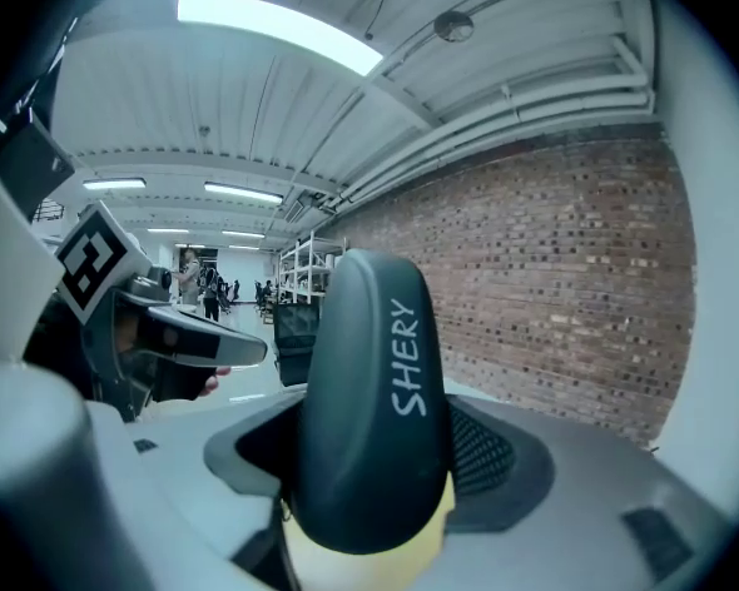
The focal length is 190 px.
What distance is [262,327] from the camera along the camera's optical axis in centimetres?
414.4

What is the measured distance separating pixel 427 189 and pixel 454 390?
2.04 metres

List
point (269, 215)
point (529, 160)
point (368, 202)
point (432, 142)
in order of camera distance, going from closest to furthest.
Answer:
point (529, 160)
point (432, 142)
point (368, 202)
point (269, 215)

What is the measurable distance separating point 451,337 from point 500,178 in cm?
144.9

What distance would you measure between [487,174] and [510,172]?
7.87 inches

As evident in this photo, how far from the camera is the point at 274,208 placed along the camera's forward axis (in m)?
3.50

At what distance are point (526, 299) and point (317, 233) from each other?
4312mm

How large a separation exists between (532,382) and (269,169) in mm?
3694

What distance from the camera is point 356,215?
295.6cm

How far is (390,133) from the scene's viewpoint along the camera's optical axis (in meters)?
1.67

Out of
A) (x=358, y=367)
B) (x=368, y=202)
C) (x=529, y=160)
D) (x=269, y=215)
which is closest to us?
(x=358, y=367)

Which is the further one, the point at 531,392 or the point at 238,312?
the point at 238,312

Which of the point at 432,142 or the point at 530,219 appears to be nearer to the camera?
the point at 530,219

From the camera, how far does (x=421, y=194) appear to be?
6.260ft

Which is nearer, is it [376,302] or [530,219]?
[376,302]

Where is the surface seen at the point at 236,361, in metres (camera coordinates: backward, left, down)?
(-0.138, 0.114, 0.055)

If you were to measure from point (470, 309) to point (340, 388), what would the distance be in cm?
166.4

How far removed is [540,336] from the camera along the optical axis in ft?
3.37

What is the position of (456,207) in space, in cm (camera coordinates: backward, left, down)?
(-157.6, -80.2, -82.6)

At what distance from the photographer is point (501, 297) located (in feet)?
4.19

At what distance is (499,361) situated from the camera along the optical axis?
125.8 centimetres

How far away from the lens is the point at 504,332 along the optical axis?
1247mm

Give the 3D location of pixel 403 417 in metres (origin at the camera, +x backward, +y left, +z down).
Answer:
(-0.061, -0.012, 0.045)
